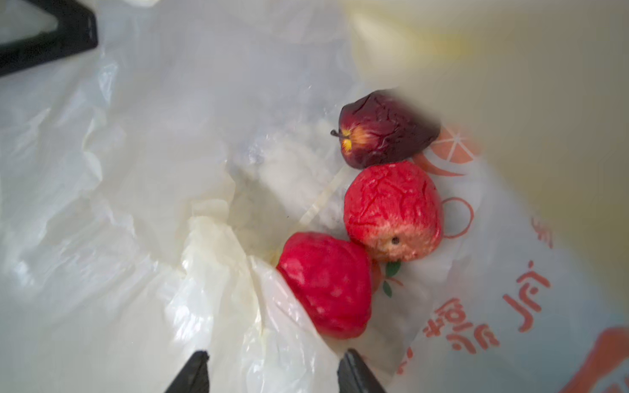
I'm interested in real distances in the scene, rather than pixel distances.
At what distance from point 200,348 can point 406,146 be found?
0.672 feet

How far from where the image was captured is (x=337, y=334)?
188mm

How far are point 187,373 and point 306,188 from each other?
0.682ft

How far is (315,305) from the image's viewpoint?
0.180 m

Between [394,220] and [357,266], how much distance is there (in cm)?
3.8

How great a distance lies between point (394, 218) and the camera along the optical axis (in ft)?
0.658

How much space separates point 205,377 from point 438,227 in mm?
180

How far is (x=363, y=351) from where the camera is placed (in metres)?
0.221

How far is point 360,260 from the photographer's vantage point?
0.195 m

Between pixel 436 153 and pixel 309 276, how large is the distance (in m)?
0.165

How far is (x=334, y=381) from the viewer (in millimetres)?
151

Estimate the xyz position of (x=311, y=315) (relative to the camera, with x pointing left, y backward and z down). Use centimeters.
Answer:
(0.3, -18.1, 7.0)

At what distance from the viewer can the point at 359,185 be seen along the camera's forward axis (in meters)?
0.219

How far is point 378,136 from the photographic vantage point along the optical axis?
9.10 inches

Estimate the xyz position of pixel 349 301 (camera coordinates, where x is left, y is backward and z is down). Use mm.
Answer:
(-20, -182, 61)

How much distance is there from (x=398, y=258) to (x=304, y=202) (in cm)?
9.6

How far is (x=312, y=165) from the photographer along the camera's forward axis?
28.2 cm

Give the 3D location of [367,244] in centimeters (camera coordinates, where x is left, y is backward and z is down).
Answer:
(-3.6, -21.2, 3.2)
